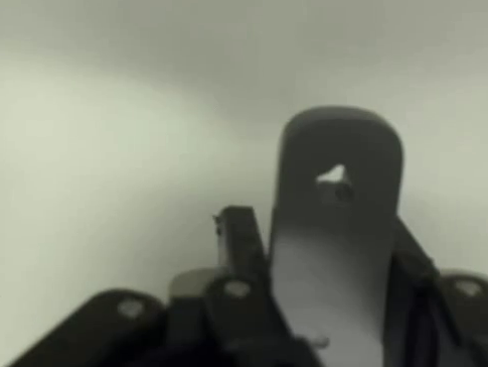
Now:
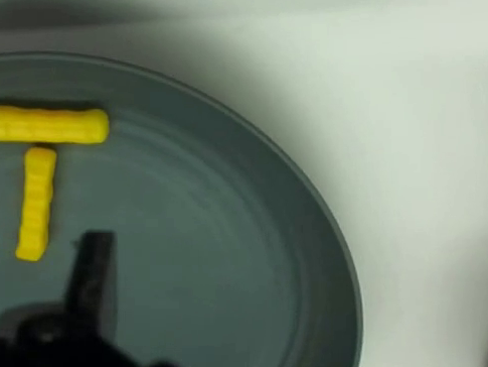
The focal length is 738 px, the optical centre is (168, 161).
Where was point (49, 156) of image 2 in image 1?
out of view
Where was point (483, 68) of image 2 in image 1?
out of view
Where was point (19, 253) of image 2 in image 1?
out of view
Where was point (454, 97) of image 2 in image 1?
out of view
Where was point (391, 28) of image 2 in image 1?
out of view
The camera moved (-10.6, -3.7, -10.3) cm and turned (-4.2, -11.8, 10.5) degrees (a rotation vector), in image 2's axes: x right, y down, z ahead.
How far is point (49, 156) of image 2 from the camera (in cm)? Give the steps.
Match in image 1: out of view, so can't triangulate
Depth ≈ 31.3 cm
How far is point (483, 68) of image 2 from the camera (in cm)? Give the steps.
Match in image 1: out of view, so can't triangulate
Depth ≈ 29.1 cm
